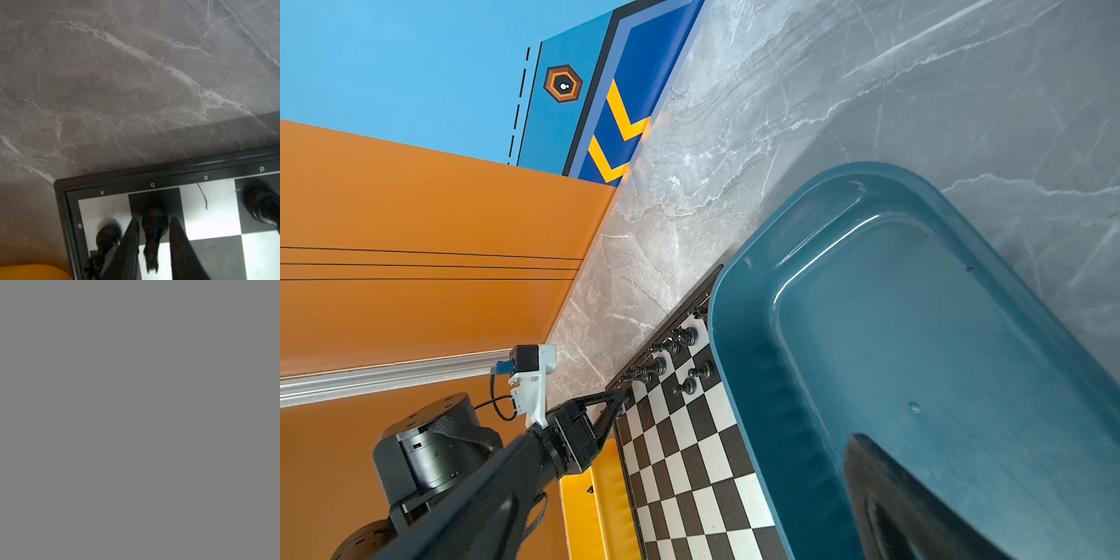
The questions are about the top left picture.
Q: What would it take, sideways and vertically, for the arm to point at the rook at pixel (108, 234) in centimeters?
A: 3.0 centimetres left; 1.3 centimetres down
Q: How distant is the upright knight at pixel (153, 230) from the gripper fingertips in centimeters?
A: Approximately 0.4 centimetres
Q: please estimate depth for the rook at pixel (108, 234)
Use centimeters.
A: Approximately 10.4 centimetres
